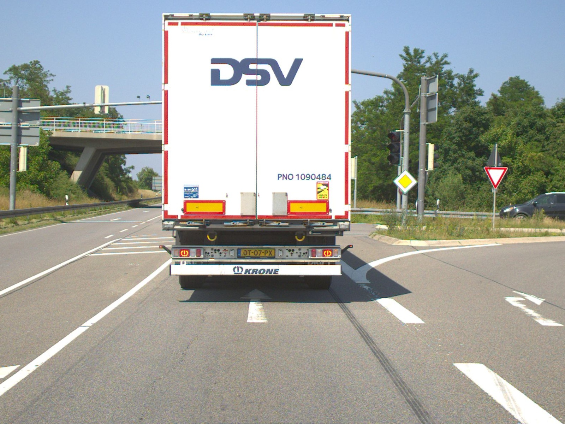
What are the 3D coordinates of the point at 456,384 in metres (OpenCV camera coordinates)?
(1.36, 1.34, 9.46)

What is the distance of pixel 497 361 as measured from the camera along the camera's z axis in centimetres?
1088

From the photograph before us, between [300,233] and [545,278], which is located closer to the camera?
[300,233]

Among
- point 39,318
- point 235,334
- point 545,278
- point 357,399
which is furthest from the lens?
point 545,278

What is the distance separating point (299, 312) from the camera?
15.0 m

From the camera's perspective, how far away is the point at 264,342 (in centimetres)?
1199

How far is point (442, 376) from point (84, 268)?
13.7 meters

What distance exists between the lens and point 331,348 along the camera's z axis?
11.5 meters

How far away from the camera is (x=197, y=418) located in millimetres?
7977

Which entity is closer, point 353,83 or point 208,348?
point 208,348

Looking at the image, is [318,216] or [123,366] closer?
[123,366]

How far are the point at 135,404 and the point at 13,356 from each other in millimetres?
2730

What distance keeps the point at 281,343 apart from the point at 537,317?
14.3 feet

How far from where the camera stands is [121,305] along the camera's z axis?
613 inches

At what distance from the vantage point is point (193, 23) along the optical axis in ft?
53.2

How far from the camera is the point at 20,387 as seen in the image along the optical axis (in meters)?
9.10

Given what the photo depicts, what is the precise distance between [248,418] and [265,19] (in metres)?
9.17

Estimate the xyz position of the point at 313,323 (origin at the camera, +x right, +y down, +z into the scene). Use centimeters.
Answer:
(35, 126, 1382)

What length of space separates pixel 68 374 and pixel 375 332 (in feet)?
13.8

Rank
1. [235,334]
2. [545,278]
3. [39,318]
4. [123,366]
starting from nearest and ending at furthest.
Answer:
[123,366]
[235,334]
[39,318]
[545,278]

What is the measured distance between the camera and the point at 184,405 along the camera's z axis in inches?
328

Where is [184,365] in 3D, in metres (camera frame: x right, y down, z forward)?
(-0.83, 1.29, 10.26)

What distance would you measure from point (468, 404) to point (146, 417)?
234 cm
